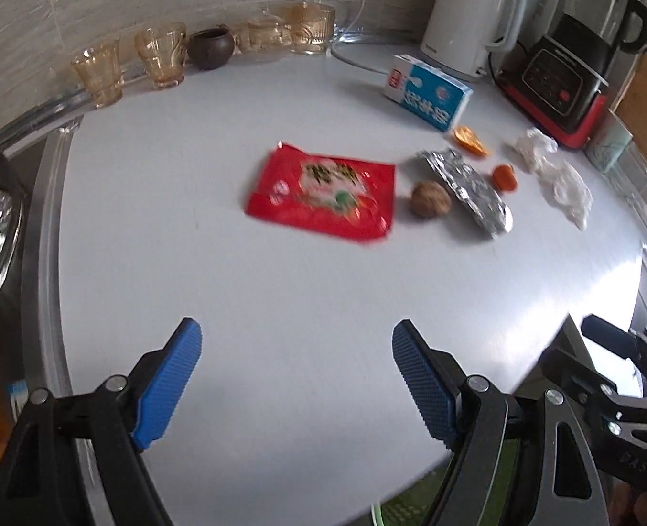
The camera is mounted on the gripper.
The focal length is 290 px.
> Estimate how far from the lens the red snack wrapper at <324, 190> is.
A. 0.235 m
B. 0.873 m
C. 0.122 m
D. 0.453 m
A
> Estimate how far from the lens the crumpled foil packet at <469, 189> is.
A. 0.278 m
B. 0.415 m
A
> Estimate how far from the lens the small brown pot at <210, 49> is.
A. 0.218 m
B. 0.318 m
B
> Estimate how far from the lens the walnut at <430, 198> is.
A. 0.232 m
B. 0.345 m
A
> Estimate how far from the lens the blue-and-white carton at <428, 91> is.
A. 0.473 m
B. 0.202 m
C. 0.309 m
C
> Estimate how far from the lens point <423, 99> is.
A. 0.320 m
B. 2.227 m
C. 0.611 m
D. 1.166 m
A
